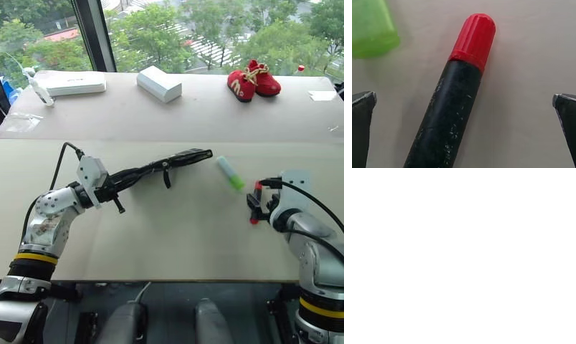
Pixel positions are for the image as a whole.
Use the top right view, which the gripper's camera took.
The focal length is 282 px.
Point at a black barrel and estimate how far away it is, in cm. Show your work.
Pixel: (439, 134)
Opposite edges: (417, 135), (457, 151)
Apparent size = sqrt((457 - 417)^2 + (151 - 135)^2) = 43 px
Physical size: about 1.8 cm
Depth = focal length * physical size / apparent size = 282 * 1.8 / 43 = 11.8 cm
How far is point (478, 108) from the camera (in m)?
0.133
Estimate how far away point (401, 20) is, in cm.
15.3
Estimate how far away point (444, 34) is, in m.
0.150
